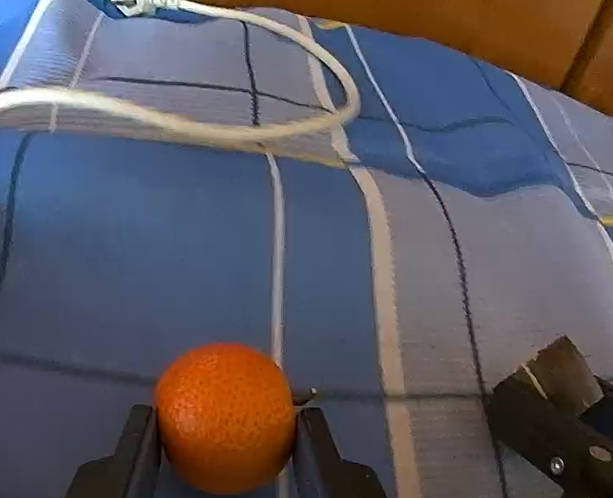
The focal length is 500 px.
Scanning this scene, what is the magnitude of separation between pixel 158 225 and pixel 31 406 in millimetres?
73

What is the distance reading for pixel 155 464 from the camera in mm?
98

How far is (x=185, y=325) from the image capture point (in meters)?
0.150

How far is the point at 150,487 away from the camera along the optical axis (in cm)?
9.1

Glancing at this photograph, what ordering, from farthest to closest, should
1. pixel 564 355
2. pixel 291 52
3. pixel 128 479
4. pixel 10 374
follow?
pixel 291 52 > pixel 564 355 > pixel 10 374 > pixel 128 479

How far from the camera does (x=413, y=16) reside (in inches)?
13.48

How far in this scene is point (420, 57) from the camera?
311mm

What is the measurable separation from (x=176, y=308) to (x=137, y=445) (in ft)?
0.210

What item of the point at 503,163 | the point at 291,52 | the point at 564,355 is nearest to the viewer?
the point at 564,355

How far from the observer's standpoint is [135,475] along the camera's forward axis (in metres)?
0.083

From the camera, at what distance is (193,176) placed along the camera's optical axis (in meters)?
0.177

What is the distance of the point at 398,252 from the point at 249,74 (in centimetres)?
12.3

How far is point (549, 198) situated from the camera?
23.5 cm

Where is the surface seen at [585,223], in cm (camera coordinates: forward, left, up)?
(24.7, -15.7, 1.7)

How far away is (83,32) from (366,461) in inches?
10.38

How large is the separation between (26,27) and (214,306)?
0.675ft

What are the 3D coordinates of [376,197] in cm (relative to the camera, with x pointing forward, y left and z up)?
(20.0, -2.9, 2.1)

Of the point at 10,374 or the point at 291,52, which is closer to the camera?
the point at 10,374

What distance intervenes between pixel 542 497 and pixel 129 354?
0.484ft

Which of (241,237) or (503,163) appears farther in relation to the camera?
(503,163)

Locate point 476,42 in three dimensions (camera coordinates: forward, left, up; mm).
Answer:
(364, -142, 167)

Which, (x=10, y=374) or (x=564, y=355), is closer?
(x=10, y=374)

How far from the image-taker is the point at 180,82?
0.226m
